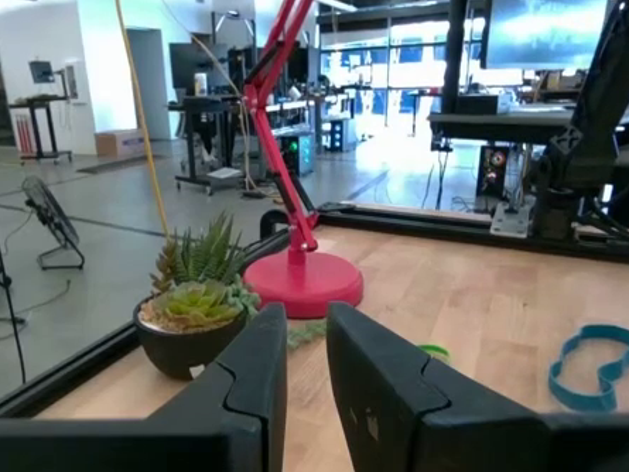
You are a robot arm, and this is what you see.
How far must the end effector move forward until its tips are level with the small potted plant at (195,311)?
0.235m
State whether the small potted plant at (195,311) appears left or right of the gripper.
left
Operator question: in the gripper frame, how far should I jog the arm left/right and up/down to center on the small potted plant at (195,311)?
left by 0.065m; down by 0.130m
